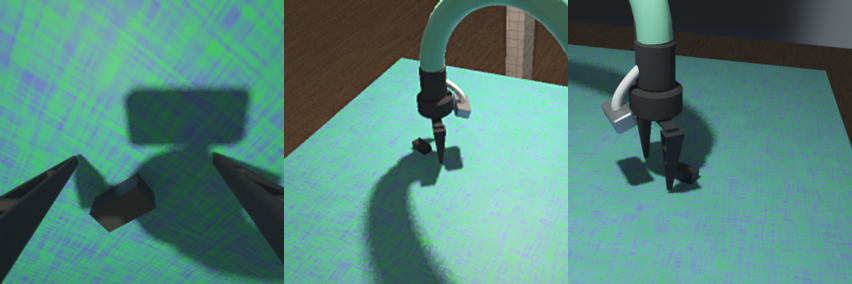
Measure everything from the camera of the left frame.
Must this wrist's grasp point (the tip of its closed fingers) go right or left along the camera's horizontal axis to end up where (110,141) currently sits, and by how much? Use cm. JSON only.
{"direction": "left", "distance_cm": 2.6}

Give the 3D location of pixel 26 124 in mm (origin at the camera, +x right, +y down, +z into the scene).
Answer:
(-85, -13, 115)

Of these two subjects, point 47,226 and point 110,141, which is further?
point 47,226

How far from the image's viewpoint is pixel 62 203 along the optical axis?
0.14m

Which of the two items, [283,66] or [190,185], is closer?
[283,66]

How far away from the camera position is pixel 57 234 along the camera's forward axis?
0.16 meters

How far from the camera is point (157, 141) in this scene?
0.395 feet

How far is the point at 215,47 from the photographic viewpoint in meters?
0.10

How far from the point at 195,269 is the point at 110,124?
19.0cm

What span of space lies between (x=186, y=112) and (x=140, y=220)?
11.0cm

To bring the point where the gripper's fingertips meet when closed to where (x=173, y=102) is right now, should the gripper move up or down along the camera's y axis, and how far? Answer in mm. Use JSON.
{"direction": "up", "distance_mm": 41}

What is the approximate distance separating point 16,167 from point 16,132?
31mm

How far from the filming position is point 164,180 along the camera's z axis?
134mm

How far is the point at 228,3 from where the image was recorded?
8.9 cm

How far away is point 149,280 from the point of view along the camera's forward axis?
0.19 metres

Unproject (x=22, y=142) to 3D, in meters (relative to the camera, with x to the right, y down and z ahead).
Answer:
(-0.092, 0.000, 0.121)

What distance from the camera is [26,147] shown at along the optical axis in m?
0.12

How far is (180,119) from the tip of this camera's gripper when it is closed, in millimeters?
40

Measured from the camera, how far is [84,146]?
4.80 inches

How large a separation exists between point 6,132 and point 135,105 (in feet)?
0.33

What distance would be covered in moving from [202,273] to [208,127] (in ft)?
0.59

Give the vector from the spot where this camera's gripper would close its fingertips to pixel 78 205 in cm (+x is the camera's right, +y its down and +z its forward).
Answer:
(-6.1, 4.5, 2.5)

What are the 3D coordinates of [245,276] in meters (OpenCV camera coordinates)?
(0.122, 0.159, 0.185)

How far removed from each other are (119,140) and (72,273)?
17.9 cm

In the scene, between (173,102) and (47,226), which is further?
(47,226)
